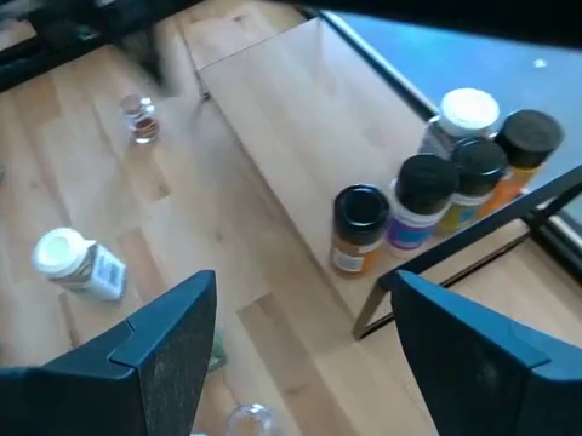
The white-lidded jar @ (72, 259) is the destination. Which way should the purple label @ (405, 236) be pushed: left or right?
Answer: left
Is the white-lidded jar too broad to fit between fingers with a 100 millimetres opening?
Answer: Nope
